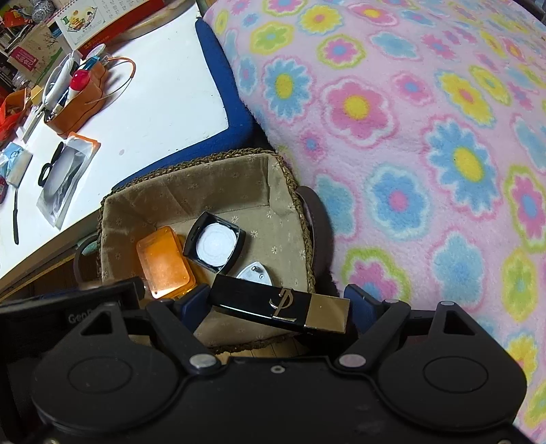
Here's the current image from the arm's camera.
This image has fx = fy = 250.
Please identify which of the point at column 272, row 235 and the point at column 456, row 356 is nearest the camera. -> point at column 456, row 356
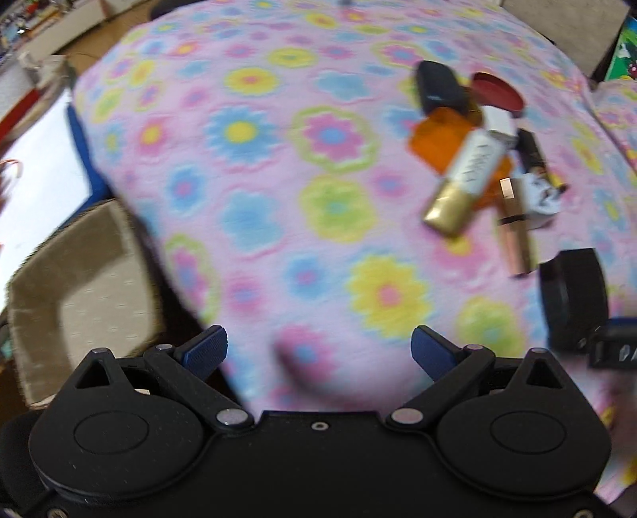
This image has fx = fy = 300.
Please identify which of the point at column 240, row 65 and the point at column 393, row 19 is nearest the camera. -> point at column 240, row 65
